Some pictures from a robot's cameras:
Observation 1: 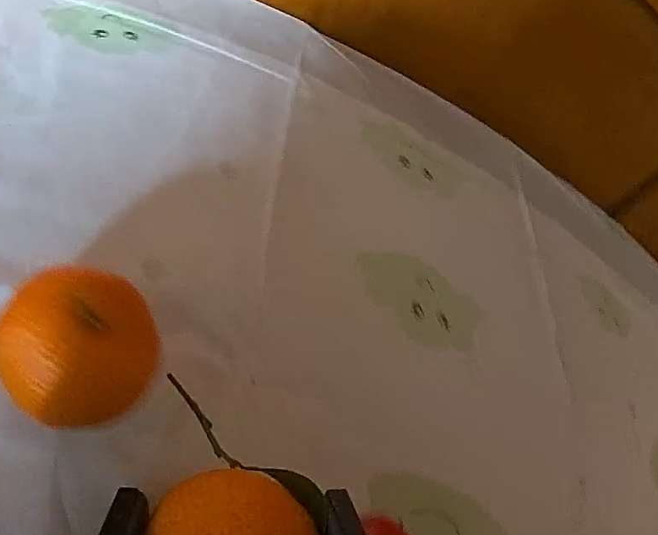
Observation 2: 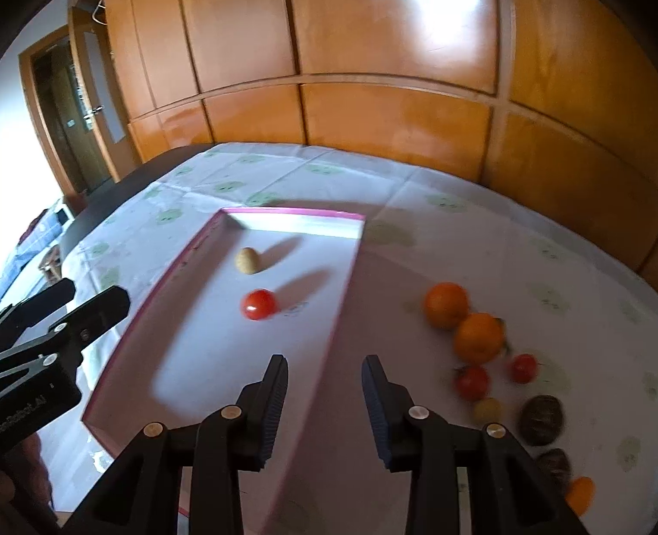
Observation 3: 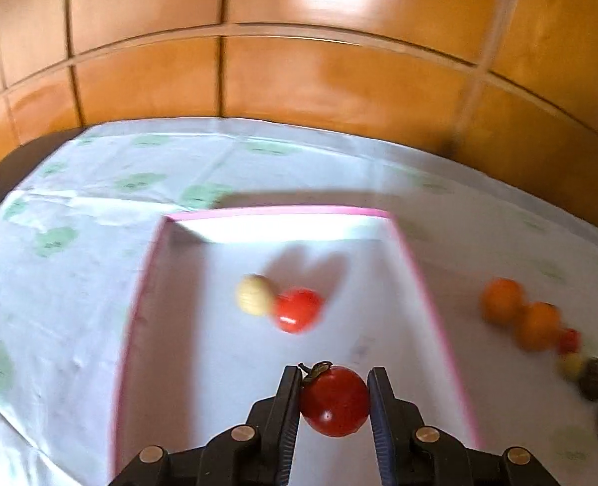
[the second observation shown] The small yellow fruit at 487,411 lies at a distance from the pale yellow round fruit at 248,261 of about 9.6 inches.
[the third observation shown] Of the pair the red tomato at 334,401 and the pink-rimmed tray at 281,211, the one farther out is the pink-rimmed tray.
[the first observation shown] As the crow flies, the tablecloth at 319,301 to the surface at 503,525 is 4.5 inches.
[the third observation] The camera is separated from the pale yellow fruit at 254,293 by 7.3 inches.
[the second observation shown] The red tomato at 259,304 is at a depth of 8.7 inches.
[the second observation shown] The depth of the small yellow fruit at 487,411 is 5.6 inches.
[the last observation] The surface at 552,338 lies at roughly 6.8 inches from the camera.
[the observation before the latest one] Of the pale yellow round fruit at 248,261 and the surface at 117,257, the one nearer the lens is the pale yellow round fruit at 248,261.
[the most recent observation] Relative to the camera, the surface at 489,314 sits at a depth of 7.9 inches.
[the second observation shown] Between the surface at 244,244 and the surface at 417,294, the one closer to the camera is the surface at 417,294.
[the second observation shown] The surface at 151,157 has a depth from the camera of 41.3 inches.
